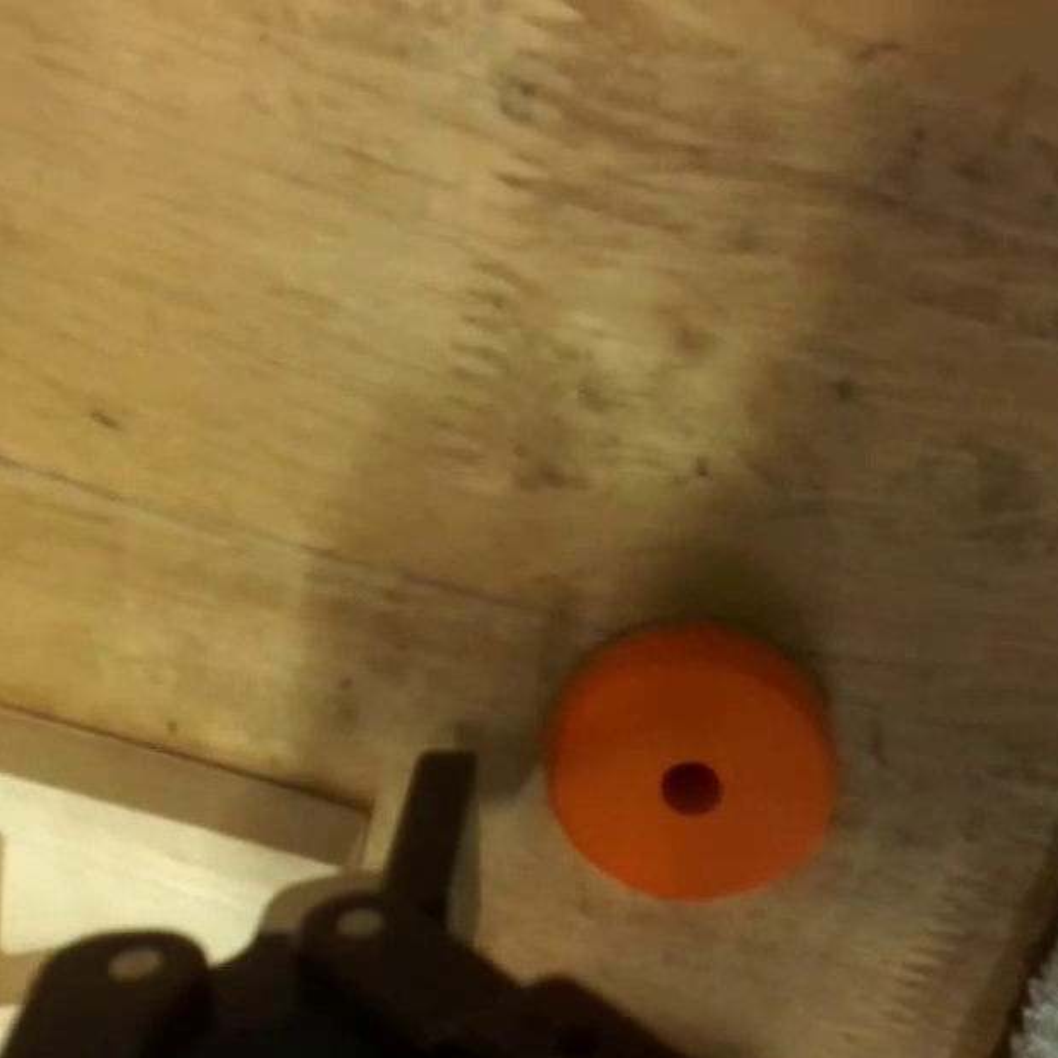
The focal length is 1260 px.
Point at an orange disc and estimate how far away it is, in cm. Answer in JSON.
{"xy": [693, 744], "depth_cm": 15.2}
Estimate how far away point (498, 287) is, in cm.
14.2
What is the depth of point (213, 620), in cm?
16.5
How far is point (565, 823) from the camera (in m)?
0.158
